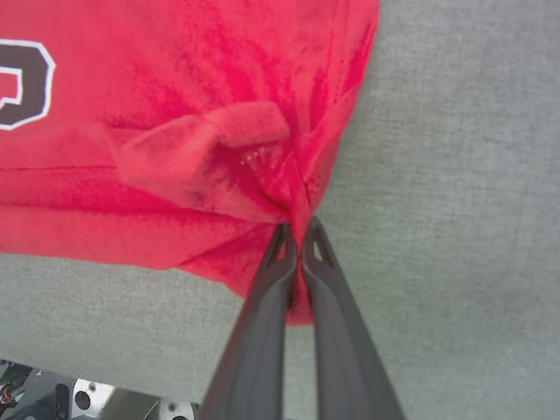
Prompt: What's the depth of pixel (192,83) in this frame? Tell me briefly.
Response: Roughly 12.7 centimeters.

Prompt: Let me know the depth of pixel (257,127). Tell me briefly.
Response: Looks like 12.3 centimeters.

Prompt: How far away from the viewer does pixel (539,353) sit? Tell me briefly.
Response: Depth: 13.0 centimeters.

